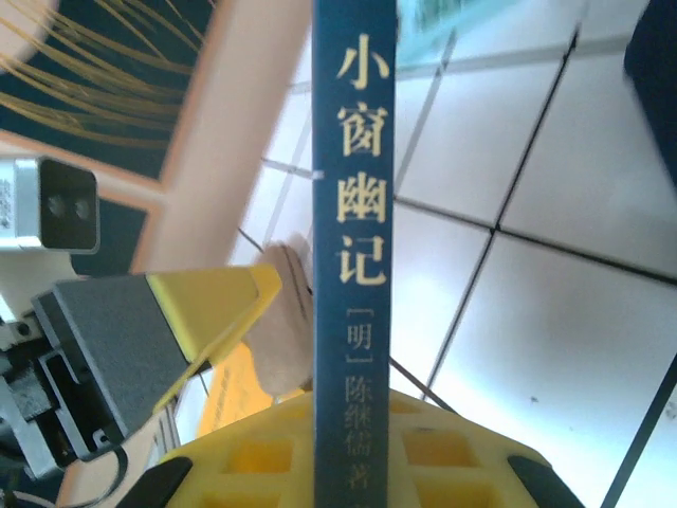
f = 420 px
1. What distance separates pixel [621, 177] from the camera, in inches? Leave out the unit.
7.1
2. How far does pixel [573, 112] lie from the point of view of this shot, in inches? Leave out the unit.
8.1
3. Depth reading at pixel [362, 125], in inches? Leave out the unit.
2.1
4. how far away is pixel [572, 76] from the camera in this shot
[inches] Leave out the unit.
8.3
